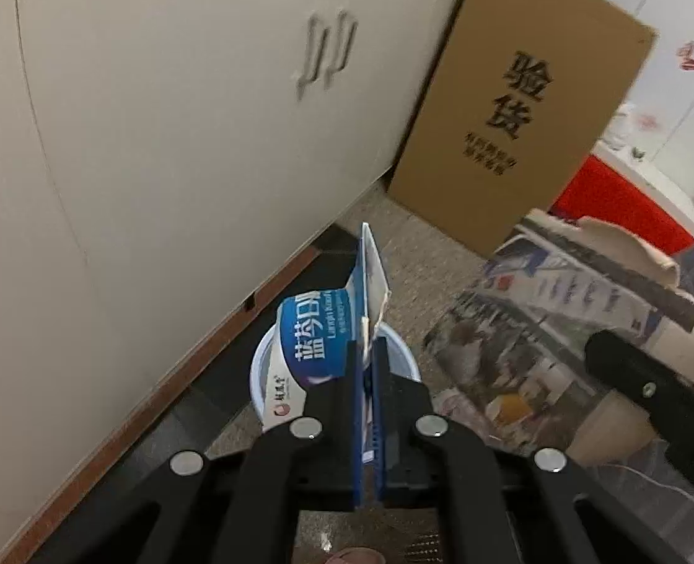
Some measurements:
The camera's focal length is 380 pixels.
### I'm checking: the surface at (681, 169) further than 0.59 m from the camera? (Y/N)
Y

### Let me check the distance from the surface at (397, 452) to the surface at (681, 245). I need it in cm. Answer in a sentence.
Measured point to point, the surface at (397, 452) and the surface at (681, 245) are 154 cm apart.

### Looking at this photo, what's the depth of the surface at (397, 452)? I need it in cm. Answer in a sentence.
Relative to the camera, the surface at (397, 452) sits at a depth of 8 cm.

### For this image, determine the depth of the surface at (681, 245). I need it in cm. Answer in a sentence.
The distance from the camera to the surface at (681, 245) is 100 cm.

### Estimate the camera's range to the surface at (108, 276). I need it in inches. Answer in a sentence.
In this image, the depth of the surface at (108, 276) is roughly 15 in.

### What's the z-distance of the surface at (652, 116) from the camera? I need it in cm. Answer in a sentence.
The camera is separated from the surface at (652, 116) by 106 cm.

